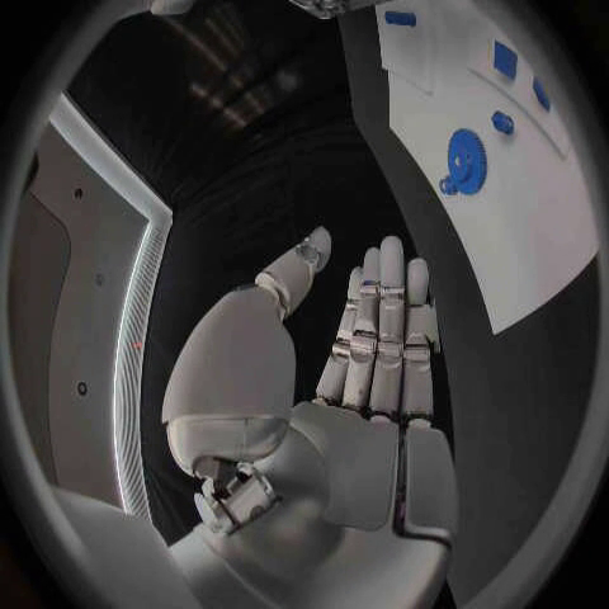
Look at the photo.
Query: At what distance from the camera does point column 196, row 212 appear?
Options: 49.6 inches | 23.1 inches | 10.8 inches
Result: 49.6 inches
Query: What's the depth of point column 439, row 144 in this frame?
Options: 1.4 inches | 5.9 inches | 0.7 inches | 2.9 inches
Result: 5.9 inches
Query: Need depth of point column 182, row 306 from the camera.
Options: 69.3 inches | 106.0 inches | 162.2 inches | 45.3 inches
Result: 45.3 inches
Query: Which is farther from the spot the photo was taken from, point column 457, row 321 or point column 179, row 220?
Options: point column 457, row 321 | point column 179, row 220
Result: point column 179, row 220
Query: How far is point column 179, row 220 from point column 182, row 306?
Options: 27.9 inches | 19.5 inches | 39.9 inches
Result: 27.9 inches
